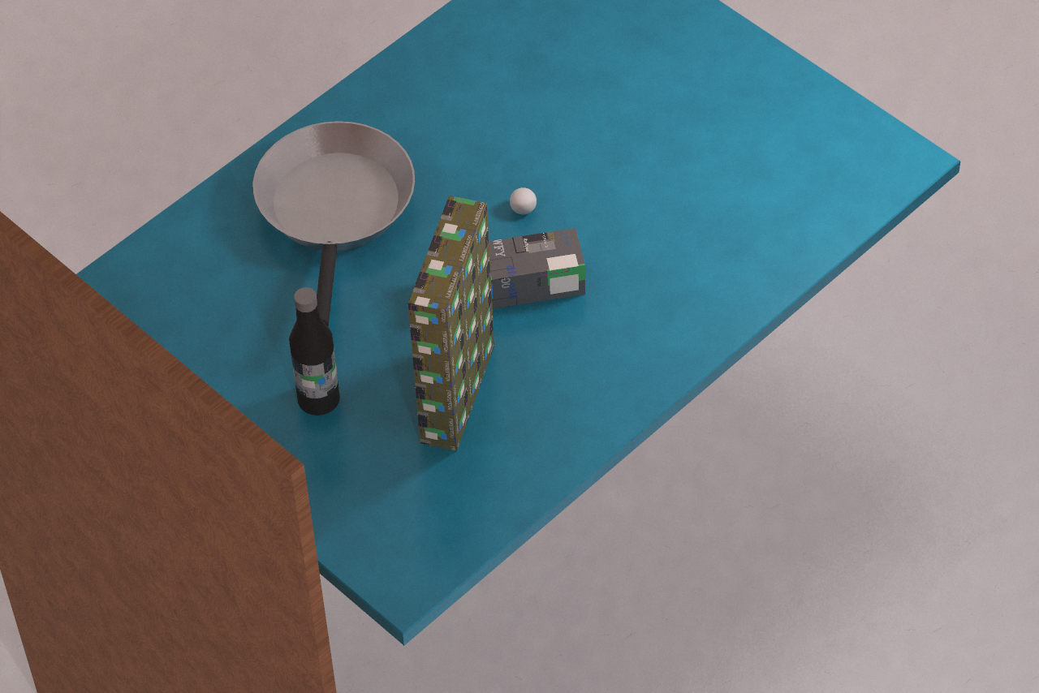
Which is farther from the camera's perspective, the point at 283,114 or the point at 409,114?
the point at 283,114

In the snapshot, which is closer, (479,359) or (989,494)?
(479,359)

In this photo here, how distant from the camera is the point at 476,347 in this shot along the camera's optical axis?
402.9 cm

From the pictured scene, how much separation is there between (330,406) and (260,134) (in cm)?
167.6

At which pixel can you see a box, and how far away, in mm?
(452,322), 3838 mm

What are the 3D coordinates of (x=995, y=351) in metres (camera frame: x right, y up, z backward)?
(0.868, -0.010, -5.291)

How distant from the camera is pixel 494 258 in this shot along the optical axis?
416.2cm

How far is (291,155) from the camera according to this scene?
4.356 metres

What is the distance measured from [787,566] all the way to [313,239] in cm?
119.5

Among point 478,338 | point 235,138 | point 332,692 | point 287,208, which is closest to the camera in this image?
point 332,692

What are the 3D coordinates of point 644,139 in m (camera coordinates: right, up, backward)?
(0.189, 0.313, -4.385)

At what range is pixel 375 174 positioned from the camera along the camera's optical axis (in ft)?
14.269

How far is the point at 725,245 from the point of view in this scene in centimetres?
425.4

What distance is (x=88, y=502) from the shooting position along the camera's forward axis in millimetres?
4015

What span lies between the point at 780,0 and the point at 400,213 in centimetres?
181.7

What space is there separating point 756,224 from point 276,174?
0.719 m

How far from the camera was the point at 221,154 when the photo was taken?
5.630 m

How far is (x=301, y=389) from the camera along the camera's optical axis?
404.6 centimetres

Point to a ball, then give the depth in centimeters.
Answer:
[523,200], 427.0 centimeters
